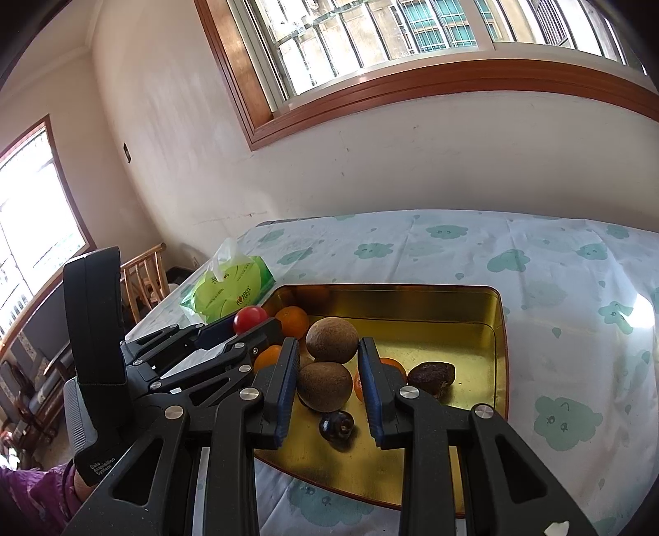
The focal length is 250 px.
Input: Of the two, the point at <151, 219> and the point at <454, 236>, which is closest to the camera? Answer in JSON.
Output: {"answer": "point at <454, 236>"}
Input: Relative to the camera, is the point at <242, 226> nearer than the point at <466, 276>? Answer in JSON.
Output: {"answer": false}
Input: Compared with the point at <457, 135>, is the point at <326, 106> closer to the camera? Answer in JSON.
Output: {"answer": false}
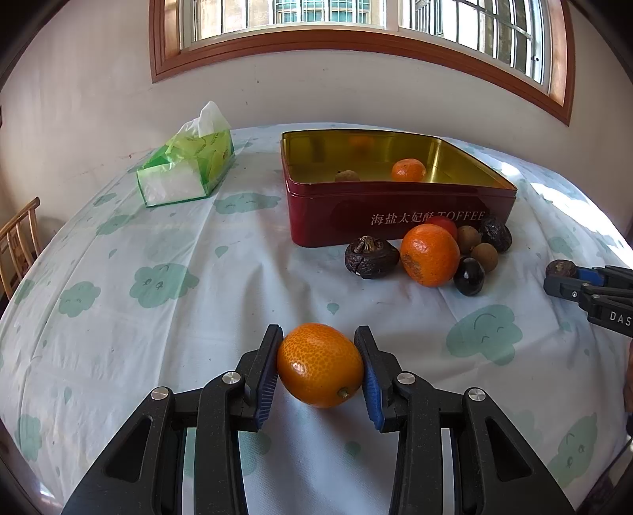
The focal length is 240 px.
Input: Of the two, the point at <486, 142> and the point at <265, 161>, which is closest to the camera? Answer in JSON.
Output: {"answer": "point at <265, 161>"}
Input: Relative to the camera, is the point at <254, 450> nearer than the point at <126, 249>? Answer in JSON.
Output: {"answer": true}
Input: Compared with the point at <290, 107>, is the point at <293, 163> closer to the camera? Answer in JSON.
Output: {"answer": true}
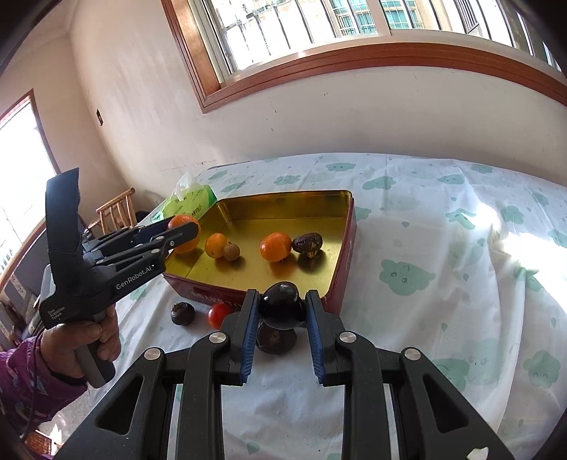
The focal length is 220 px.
Input: Of the two, the point at <139, 239> and the point at <263, 152>, which is closest to the camera? Answer in JSON.
Output: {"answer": "point at <139, 239>"}
Input: Relative to the camera, is the point at <159, 247> nearer than the point at <349, 287>? Answer in JSON.
Output: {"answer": true}
Input: Compared with the point at <237, 216>, is the point at <369, 111> closer to the camera? Answer in JSON.
Output: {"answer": false}
